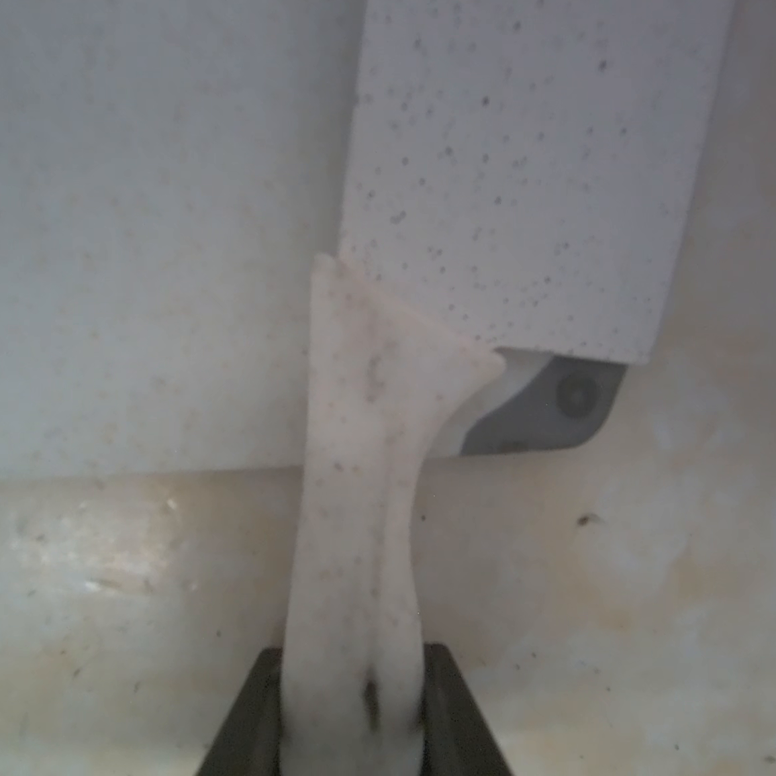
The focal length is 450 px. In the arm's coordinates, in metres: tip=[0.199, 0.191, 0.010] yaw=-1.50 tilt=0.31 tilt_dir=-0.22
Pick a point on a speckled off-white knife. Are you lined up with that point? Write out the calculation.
Speckled off-white knife: at (537, 83)
Spot straight below the gripper: (347, 641)
Error right in the image: about 0.028 m
Error up in the image: about 0.097 m
Image right, in the arm's axes = (cos(yaw), sin(yaw)) = (cos(-1.50), sin(-1.50)) = (0.071, -0.997)
Image up, in the arm's axes = (-sin(yaw), cos(yaw)) = (0.997, 0.071)
Move = error right * image right + error up * image up = 0.028 * (0.071, -0.997) + 0.097 * (0.997, 0.071) = (0.099, -0.021) m
Goal = tip + move = (0.199, 0.191) + (0.099, -0.021) = (0.298, 0.170) m
Distance to move = sqrt(0.099^2 + (-0.021)^2) = 0.101 m
Lined up (within 0.02 m)? 0.101 >= 0.02, so no
